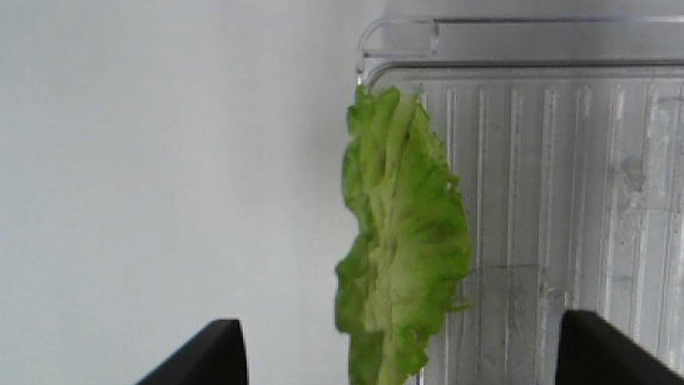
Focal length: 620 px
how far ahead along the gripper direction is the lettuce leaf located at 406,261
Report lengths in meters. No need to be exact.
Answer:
About 0.08 m.
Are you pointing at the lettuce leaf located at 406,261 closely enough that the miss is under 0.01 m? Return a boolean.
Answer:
false
